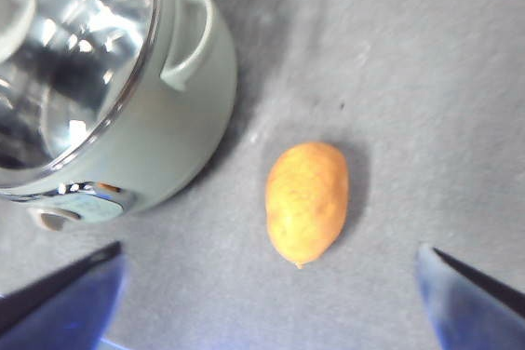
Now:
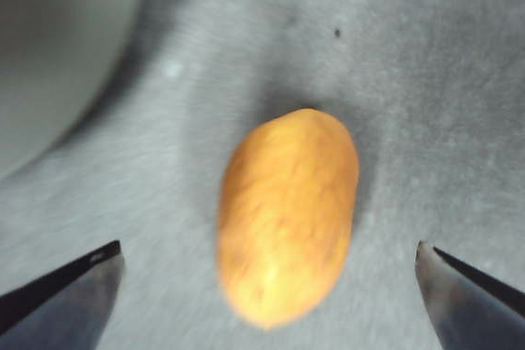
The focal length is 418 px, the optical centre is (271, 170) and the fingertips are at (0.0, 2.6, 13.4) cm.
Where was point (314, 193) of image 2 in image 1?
[309, 177]
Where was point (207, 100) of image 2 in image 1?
[271, 152]
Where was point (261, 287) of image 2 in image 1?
[284, 228]
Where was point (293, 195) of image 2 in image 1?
[298, 179]
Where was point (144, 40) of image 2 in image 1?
[238, 125]
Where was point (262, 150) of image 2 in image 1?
[284, 159]
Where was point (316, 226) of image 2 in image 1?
[311, 193]
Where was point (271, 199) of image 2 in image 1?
[287, 182]
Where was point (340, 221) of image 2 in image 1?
[326, 192]
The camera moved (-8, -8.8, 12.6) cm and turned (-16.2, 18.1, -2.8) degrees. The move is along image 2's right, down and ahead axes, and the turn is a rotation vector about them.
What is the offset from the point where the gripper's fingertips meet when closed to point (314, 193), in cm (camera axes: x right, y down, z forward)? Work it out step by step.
Match in image 1: (309, 177)
Lens distortion: small
With the camera's turn undone = (309, 177) rotated by (16.2, -18.1, 2.8) degrees = (176, 53)
Shift in y = 53 - 193 = -140 px
Pixels from centre = 53 - 170 = -117 px
Depth = (focal length × move down - pixels from centre × move ahead) / shift = (418 × (-8.8) - (-117) × 12.6) / (-140) = (-3678.4 - (-1474.2)) / (-140) = -2204.2 / (-140) = 15.7 cm
Right of the camera = (x - centre x) × depth / focal length = (314 - 271) × 15.7 / 418 = 1.6 cm
Down from the camera = (y - centre y) × depth / focal length = (193 - 170) × 15.7 / 418 = 0.9 cm
From the fingertips = (right, down, depth) - fingertips = (1.6, 0.9, 15.7) - (0.0, 2.6, 13.4) = (1.6, -1.7, 2.3) cm
Between the fingers? no
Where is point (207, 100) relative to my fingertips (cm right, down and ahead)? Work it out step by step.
Match in image 1: (271, 152)
Lens distortion: small
With the camera's turn undone = (271, 152) rotated by (16.2, -18.1, 2.8) degrees = (134, 20)
Shift in y = 20 - 100 = -80 px
Pixels from centre = 20 - 170 = -150 px
Depth = (focal length × move down - pixels from centre × move ahead) / shift = (418 × (-8.8) - (-150) × 12.6) / (-80) = (-3678.4 - (-1890)) / (-80) = -1788.4 / (-80) = 22.4 cm
Right of the camera = (x - centre x) × depth / focal length = (207 - 271) × 22.4 / 418 = -3.4 cm
Down from the camera = (y - centre y) × depth / focal length = (100 - 170) × 22.4 / 418 = -3.8 cm
From the fingertips = (right, down, depth) - fingertips = (-3.4, -3.8, 22.4) - (0.0, 2.6, 13.4) = (-3.4, -6.4, 9.0) cm
Between the fingers? no
